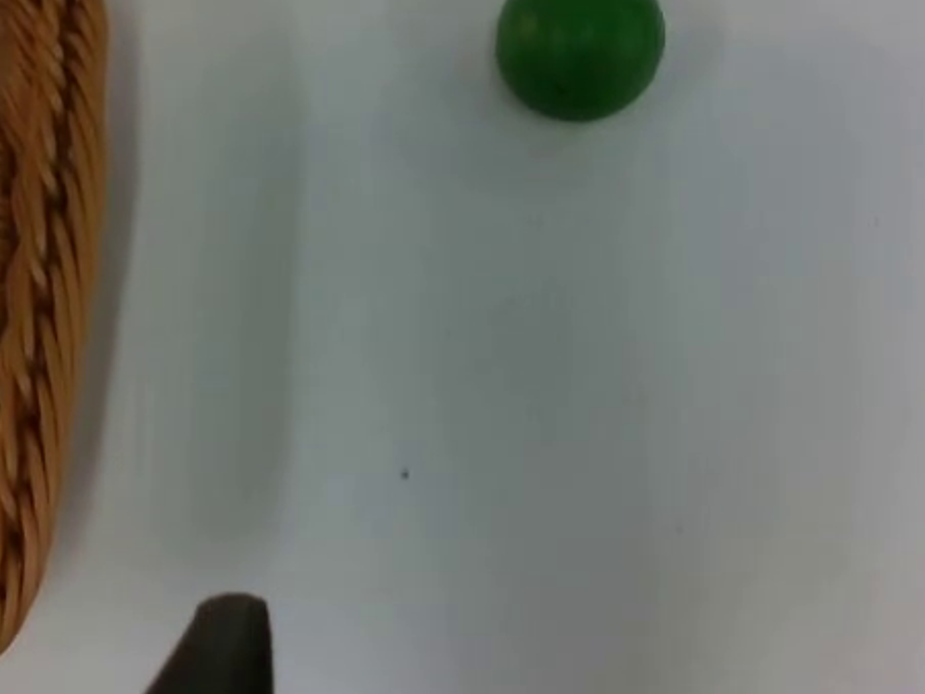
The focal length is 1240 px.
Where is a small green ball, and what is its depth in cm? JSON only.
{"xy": [580, 35], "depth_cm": 32.8}
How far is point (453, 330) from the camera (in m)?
0.35
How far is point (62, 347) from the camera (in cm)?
28.9
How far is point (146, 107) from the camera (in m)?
0.36
